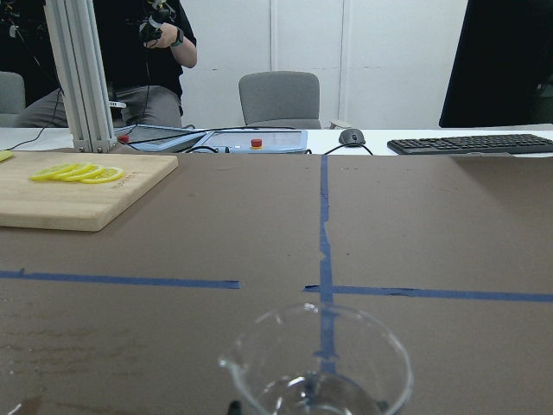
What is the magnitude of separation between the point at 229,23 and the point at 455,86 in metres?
2.021

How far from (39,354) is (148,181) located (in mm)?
300

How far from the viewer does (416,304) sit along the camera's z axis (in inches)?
11.96

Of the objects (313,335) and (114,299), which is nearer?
(313,335)

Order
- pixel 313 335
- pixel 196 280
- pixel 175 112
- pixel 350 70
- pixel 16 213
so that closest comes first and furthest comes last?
pixel 313 335 → pixel 196 280 → pixel 16 213 → pixel 175 112 → pixel 350 70

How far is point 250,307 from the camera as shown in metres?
0.304

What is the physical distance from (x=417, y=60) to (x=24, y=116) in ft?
6.843

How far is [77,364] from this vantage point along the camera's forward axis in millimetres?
251

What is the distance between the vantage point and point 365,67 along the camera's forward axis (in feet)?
8.017

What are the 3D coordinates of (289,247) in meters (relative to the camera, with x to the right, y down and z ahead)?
(0.012, 0.040, 0.389)

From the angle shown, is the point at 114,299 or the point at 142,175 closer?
the point at 114,299

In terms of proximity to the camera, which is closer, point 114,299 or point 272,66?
point 114,299

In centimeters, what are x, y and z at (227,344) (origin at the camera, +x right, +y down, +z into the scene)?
(-3.3, 9.2, 26.6)

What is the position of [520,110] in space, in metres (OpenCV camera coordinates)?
(0.447, -0.176, 0.733)

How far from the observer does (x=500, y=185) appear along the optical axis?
1.781ft

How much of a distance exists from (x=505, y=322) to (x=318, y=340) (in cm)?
13.6

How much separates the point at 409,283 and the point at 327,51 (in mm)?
2327

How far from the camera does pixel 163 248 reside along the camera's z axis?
390 mm

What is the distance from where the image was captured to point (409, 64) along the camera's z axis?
242.0cm

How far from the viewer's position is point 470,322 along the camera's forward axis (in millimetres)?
285

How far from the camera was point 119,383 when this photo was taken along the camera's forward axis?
0.237 metres

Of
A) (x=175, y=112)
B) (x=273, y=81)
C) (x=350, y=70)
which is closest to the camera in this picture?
(x=175, y=112)

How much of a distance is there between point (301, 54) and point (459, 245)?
2266mm
